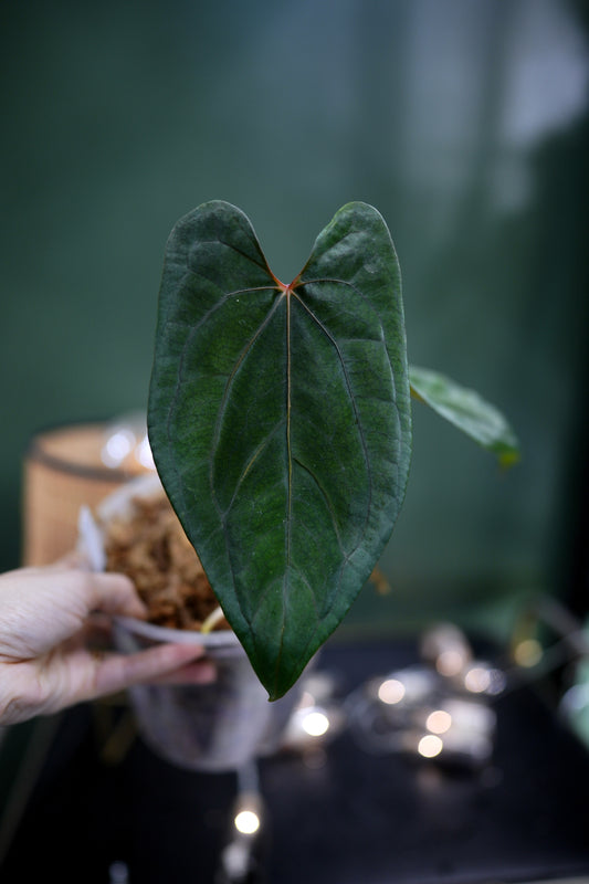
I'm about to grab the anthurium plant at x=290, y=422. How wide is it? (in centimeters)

I'd estimate 15.9 centimeters.

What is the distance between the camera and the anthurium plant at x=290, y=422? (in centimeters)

I'd estimate 38.4 centimeters.

